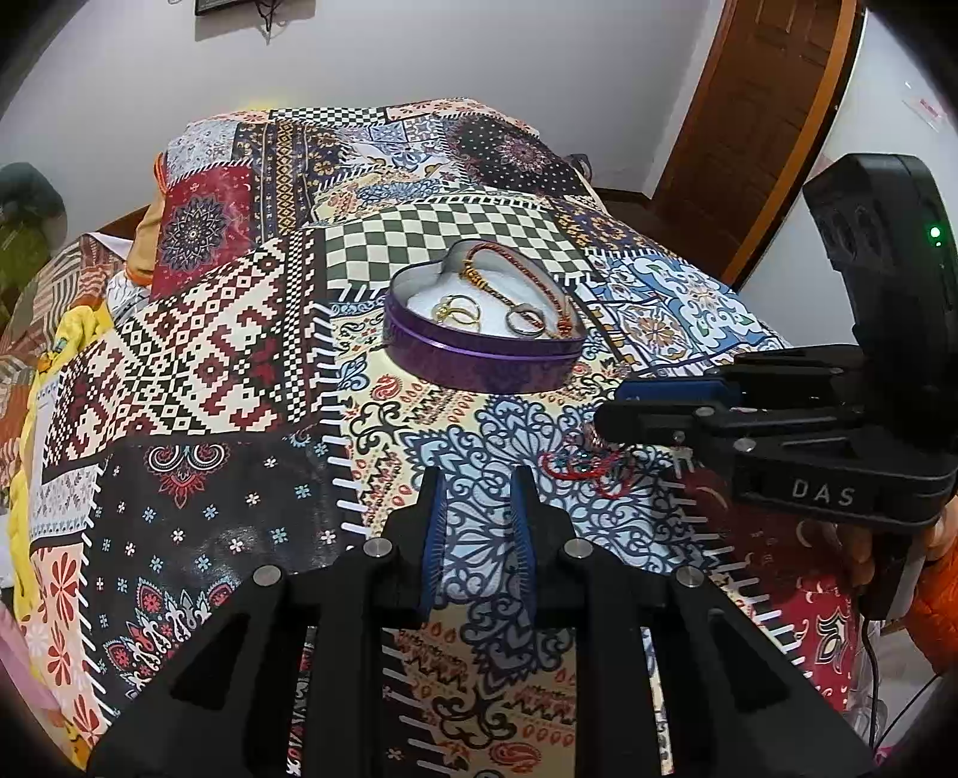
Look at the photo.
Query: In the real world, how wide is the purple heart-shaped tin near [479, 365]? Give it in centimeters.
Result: About 10.0 cm, judging by the image.
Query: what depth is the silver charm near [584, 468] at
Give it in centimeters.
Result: About 15.6 cm.
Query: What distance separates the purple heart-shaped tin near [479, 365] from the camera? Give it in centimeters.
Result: Close to 16.6 cm.
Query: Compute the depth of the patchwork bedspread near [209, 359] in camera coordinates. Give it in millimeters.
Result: Around 165 mm.
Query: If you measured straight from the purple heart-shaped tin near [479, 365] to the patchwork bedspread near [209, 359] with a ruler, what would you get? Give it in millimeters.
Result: Looks like 151 mm.
